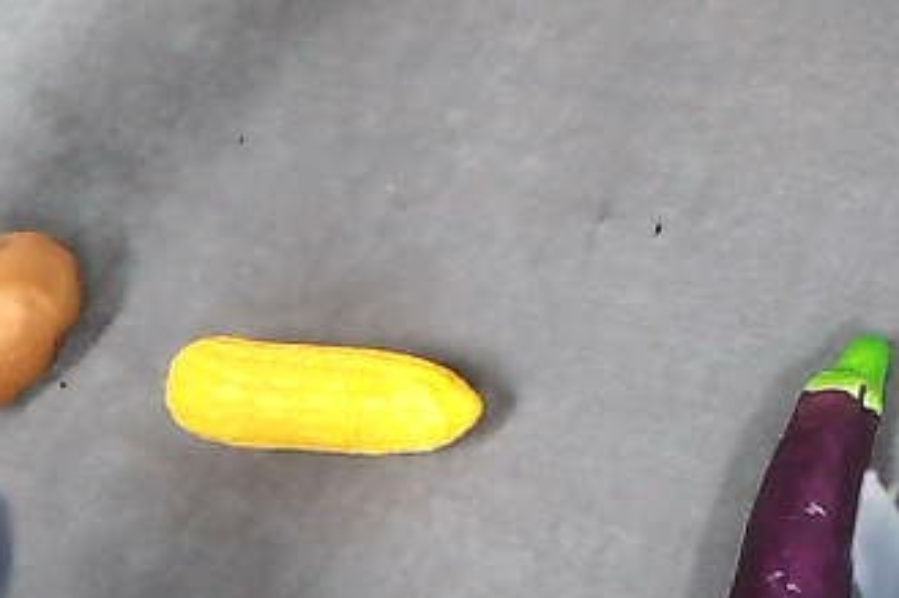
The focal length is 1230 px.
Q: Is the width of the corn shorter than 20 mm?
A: No
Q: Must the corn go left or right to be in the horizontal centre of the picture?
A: Right
